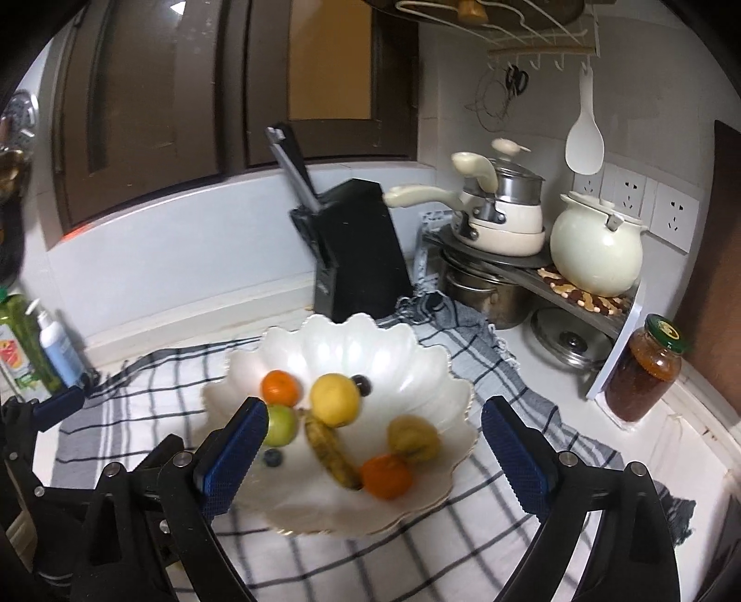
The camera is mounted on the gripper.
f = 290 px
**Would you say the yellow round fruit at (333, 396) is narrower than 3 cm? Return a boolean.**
false

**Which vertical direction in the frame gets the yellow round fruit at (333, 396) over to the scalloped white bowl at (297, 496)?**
down

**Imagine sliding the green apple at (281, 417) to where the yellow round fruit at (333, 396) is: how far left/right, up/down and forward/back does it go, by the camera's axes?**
right 5.2 cm, up 2.0 cm and forward 1.8 cm

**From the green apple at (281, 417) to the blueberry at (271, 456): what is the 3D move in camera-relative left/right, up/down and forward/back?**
left 1.1 cm, down 4.2 cm and back 1.3 cm

